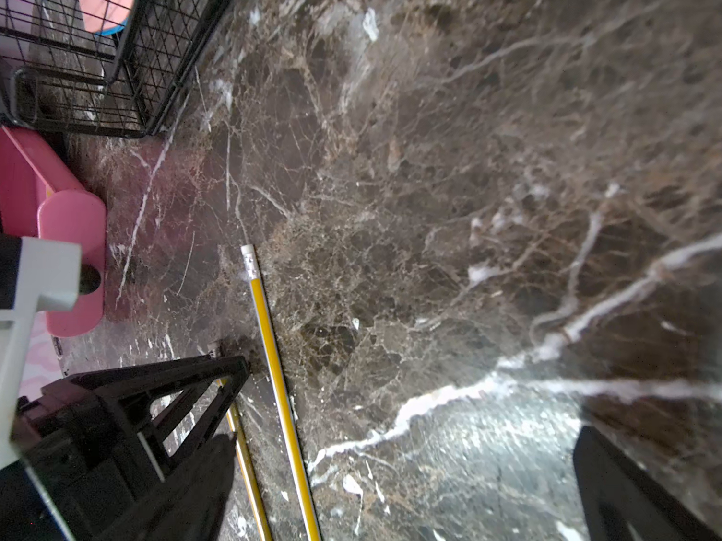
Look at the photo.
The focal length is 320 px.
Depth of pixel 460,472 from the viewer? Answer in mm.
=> 136 millimetres
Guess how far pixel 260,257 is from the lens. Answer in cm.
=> 20.1 centimetres
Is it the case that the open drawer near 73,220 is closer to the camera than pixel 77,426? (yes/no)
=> no
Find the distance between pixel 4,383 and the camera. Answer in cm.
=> 14.6 centimetres
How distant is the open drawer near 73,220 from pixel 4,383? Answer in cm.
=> 25.2 centimetres
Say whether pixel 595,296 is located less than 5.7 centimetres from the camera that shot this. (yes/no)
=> no
